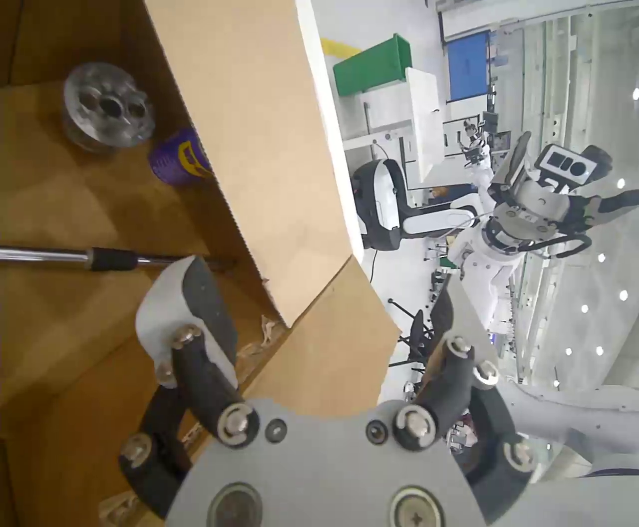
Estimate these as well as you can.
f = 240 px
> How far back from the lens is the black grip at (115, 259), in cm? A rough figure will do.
~19 cm.
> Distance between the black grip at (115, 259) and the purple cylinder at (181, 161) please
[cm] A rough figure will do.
~10 cm.
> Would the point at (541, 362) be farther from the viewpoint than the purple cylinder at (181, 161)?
Yes.
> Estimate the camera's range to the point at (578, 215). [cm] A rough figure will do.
~24 cm.
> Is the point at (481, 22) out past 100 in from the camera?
Yes.
